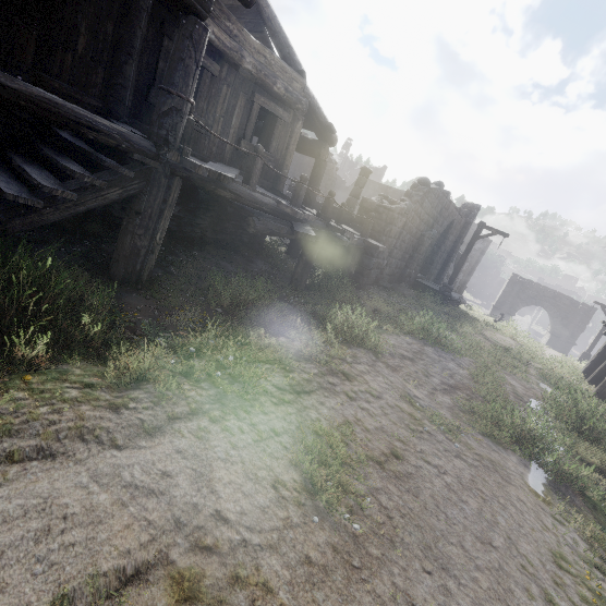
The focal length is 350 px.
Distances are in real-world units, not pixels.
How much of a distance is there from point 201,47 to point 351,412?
213 inches

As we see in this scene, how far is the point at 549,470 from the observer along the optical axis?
5.01m

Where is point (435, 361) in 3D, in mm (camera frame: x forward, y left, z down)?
(7808, -2970, 1288)

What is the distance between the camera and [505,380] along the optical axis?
860cm

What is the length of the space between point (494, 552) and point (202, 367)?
3355 millimetres

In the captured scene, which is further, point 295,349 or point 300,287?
point 300,287

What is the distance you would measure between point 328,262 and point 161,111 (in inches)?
377

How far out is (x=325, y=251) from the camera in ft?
45.6

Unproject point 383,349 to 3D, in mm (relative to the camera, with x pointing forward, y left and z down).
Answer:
(6822, -1571, 889)

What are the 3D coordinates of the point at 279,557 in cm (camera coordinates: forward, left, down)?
(239, 15, 167)

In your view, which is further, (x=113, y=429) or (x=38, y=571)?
(x=113, y=429)

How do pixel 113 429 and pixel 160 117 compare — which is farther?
pixel 160 117

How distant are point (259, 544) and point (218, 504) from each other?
387 millimetres

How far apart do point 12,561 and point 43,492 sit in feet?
1.24

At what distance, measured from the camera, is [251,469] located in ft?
9.72

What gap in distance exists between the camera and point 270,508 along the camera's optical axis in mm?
2709

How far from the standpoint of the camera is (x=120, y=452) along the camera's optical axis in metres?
2.57

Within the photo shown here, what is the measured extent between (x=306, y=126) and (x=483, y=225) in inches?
428

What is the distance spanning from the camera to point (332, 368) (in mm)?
5299

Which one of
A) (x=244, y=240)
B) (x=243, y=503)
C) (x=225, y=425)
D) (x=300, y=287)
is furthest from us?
(x=244, y=240)

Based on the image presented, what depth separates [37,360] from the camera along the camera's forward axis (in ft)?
10.8

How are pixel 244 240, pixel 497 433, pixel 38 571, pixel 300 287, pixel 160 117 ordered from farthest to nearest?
pixel 244 240, pixel 300 287, pixel 497 433, pixel 160 117, pixel 38 571

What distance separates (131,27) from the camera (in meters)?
5.81
